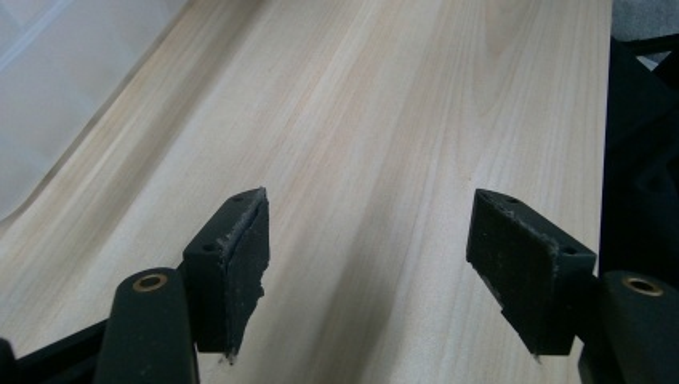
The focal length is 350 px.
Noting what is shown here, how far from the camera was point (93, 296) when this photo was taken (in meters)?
0.118

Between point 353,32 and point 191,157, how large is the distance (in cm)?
10.4

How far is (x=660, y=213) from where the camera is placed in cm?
22.1

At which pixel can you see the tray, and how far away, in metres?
[50,96], 0.108 metres

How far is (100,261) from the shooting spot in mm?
122

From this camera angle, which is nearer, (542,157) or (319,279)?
(319,279)

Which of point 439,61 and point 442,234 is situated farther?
point 439,61

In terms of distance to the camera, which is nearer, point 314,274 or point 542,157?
point 314,274

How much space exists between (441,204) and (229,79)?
0.362ft

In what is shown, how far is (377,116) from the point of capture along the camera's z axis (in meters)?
0.164

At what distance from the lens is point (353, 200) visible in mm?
146

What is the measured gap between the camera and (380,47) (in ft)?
0.589

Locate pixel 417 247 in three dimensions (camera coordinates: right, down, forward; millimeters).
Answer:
(32, 23, 144)

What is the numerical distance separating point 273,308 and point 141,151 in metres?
0.081

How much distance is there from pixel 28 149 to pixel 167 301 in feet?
0.299

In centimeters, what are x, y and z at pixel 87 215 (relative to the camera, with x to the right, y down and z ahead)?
(-9.3, 0.8, 12.7)

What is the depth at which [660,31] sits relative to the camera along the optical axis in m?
1.246

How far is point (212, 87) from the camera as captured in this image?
15.4 cm
